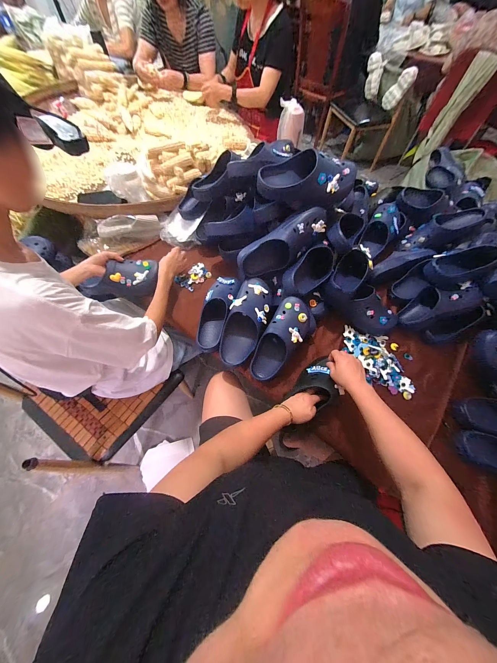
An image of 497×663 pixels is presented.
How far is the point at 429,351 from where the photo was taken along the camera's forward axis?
736 mm

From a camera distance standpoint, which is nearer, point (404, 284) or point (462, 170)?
point (404, 284)

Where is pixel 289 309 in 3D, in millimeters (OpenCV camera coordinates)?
(116, -63, 646)

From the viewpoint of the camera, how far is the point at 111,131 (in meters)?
1.138

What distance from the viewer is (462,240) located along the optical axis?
2.694ft

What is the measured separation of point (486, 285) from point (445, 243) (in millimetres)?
233

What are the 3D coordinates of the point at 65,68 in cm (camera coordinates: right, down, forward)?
(-102.5, -147.1, 126.5)

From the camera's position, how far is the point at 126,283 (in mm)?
748

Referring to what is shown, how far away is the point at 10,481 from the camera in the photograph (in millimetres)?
1093

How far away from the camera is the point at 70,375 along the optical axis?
0.582 meters

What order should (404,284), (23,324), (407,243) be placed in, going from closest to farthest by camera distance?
(23,324) < (404,284) < (407,243)

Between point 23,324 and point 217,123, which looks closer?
point 23,324

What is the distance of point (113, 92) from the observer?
120.0 cm

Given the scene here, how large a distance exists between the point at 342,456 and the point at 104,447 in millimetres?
749

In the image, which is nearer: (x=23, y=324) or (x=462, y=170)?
(x=23, y=324)

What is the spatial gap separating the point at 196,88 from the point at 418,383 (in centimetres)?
189.6

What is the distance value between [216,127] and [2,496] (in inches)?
84.82

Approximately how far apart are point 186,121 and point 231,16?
1.122 m

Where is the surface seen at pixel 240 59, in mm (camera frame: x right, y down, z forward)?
(-42, -1460, 1211)

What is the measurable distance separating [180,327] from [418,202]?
1.052m

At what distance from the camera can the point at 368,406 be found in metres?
0.485

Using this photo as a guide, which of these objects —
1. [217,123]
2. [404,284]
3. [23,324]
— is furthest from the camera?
[217,123]

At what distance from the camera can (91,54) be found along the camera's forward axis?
1.155 meters
